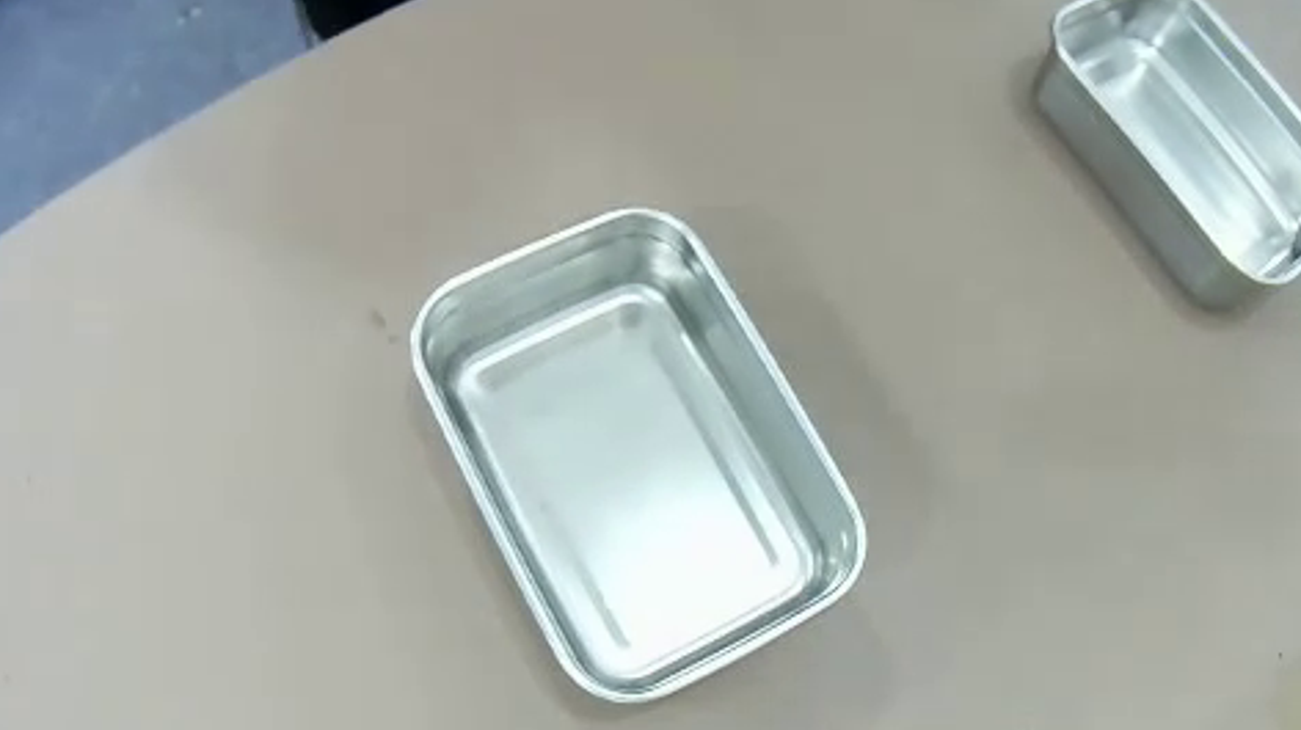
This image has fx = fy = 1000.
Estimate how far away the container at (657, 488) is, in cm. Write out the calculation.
True span ≈ 18.8 cm
Opposite edges: (530, 246), (743, 651)
Span in the image = √((743 − 530)² + (651 − 246)²) = 458 px
Depth = focal length × true span ÷ span in the image = 1000 × 18.8 ÷ 458 = 41.0 cm
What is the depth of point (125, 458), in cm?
41.0
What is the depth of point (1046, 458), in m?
0.45
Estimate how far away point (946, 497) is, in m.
0.44
